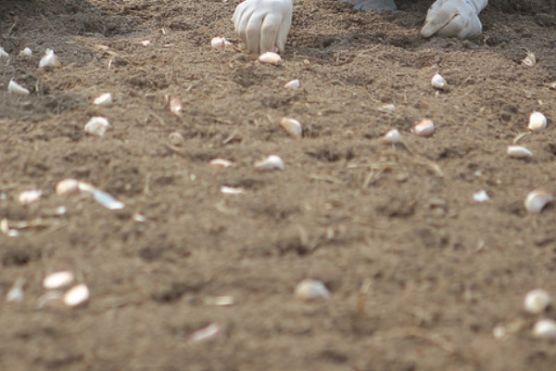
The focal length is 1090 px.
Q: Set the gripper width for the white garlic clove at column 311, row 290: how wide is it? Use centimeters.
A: 1.7 centimeters
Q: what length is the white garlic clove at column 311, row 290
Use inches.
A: Best guess, 1.1 inches.
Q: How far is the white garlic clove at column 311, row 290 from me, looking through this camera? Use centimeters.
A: 91.3 centimeters, roughly.
